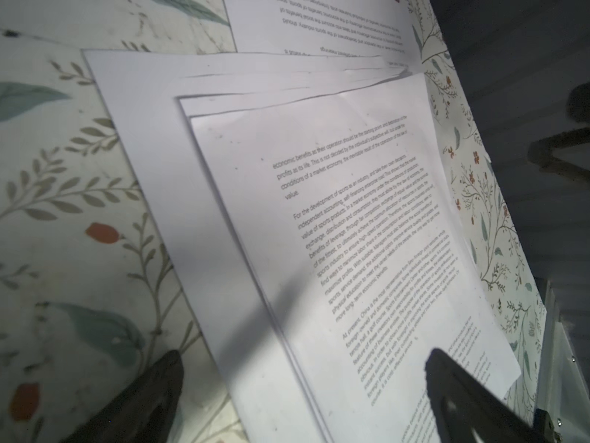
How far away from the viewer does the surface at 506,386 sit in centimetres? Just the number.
25.2

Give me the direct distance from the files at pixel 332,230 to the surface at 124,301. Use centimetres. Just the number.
10.6

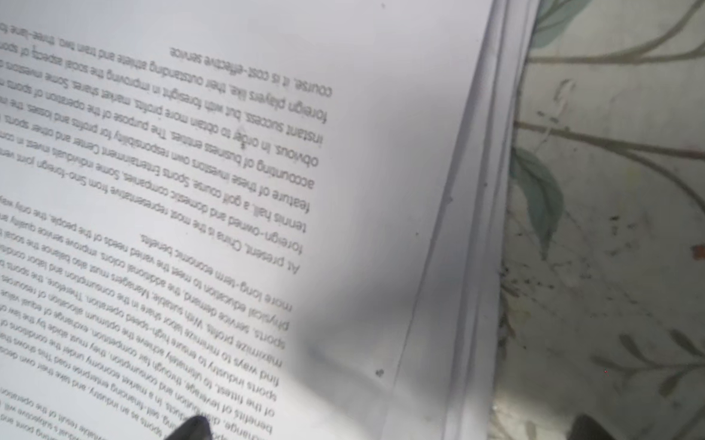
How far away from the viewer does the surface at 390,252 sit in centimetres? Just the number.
11.0

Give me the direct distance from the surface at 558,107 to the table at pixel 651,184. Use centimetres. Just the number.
2.7

